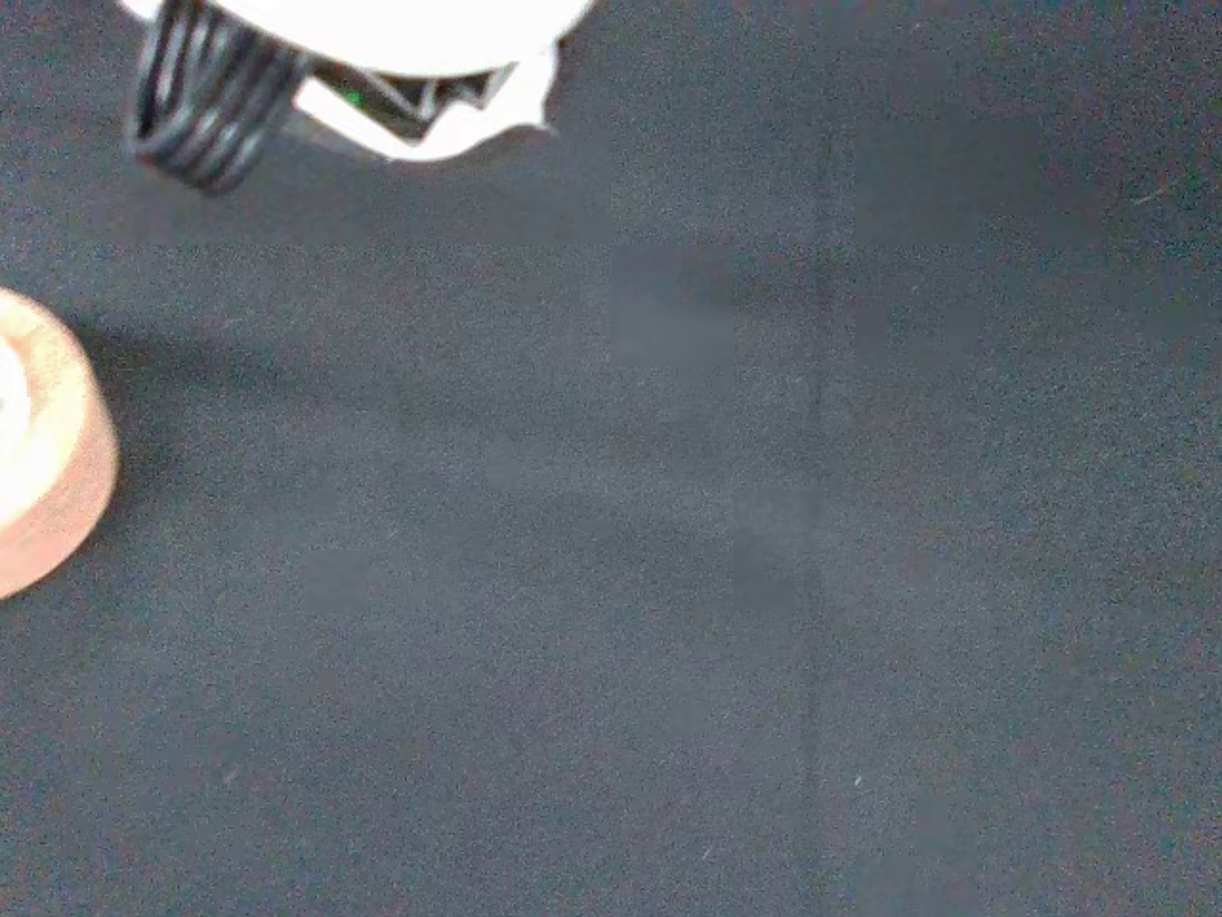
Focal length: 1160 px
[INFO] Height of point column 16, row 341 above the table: 33 millimeters.
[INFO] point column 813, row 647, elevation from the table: 0 millimeters.
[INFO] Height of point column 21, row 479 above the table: 31 millimeters.
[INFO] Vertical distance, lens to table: 287 millimeters.
